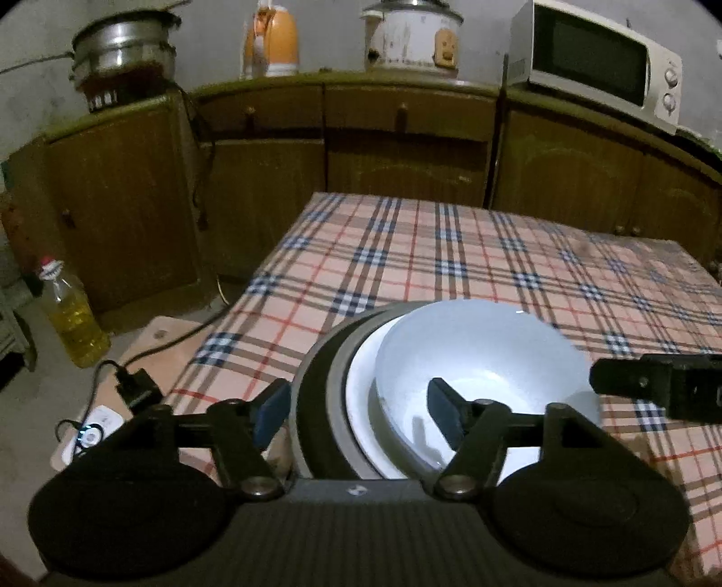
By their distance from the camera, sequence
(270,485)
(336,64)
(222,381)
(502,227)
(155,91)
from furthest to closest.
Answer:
(336,64), (155,91), (502,227), (222,381), (270,485)

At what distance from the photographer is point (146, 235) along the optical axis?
732 millimetres

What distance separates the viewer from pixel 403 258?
375mm

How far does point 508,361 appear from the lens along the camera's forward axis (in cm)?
19.4

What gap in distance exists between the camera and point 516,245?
420 millimetres

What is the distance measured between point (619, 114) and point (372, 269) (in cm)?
73.0

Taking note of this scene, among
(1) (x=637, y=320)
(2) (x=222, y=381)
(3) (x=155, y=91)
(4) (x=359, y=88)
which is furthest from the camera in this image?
(3) (x=155, y=91)

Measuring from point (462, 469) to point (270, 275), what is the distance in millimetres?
288

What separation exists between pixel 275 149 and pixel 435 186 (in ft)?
1.167

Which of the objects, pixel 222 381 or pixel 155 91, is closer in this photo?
pixel 222 381

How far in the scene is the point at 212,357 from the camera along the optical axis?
231 millimetres

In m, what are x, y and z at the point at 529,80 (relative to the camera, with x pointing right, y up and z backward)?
(0.358, 0.486, -0.527)

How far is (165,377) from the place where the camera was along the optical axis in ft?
1.141

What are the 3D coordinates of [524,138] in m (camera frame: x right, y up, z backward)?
(0.321, 0.336, -0.546)

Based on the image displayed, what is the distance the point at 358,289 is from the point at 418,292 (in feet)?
0.191

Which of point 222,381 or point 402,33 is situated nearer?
point 222,381

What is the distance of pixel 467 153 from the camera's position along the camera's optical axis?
0.599m

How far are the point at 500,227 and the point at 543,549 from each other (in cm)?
49.3

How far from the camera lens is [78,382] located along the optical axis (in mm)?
667

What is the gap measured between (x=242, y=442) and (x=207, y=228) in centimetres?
87.8

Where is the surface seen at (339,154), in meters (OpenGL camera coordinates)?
(-0.045, 0.326, -0.657)

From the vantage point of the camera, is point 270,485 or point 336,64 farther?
point 336,64

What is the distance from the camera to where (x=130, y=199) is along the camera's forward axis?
2.166 feet
